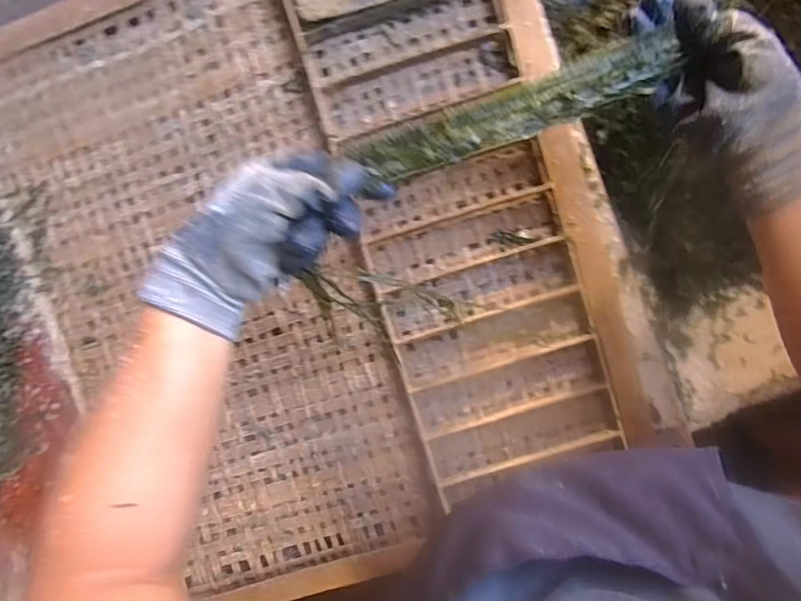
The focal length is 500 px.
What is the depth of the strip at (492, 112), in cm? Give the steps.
Edges: (368, 168), (679, 49)
Actual size ≈ 25.9 cm
Size in the image = sqrt((679 - 368)^2 + (168 - 49)^2) = 333 px
Distance = focal length * actual size / size in the image = 500 * 25.9 / 333 = 38.9 cm
